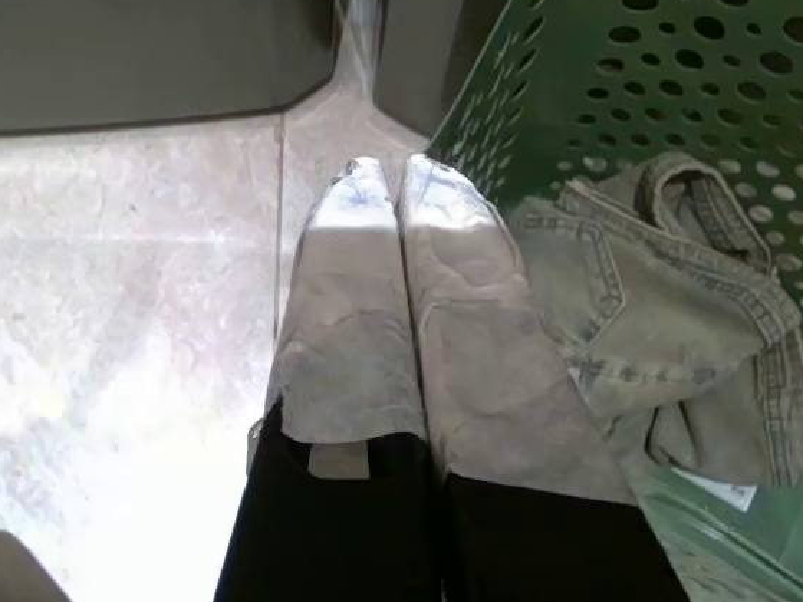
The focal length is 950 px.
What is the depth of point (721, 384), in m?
0.592
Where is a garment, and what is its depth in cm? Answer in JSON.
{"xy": [668, 309], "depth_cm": 58.2}
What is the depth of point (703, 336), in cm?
56.8
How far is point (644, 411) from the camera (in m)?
0.590
